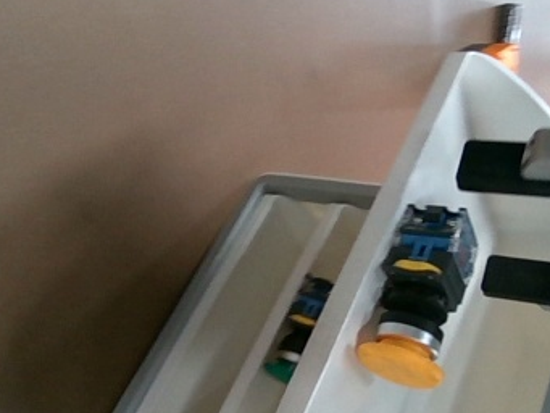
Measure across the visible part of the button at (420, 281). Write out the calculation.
Actual size ≈ 9.0 cm
Edge pixels: (393, 383), (441, 206)
Size in the image = √((441 - 393)² + (383 - 206)²) = 183 px
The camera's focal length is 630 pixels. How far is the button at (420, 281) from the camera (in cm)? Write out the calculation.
Distance = focal length × actual size / size in the image = 630 × 9.0 / 183 = 31.0 cm
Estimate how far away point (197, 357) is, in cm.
47.9
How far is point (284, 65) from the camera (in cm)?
54.8
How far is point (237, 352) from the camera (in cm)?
47.8
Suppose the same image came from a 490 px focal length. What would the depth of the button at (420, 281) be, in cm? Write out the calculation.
Distance = focal length × actual size / size in the image = 490 × 9.0 / 183 = 24.1 cm
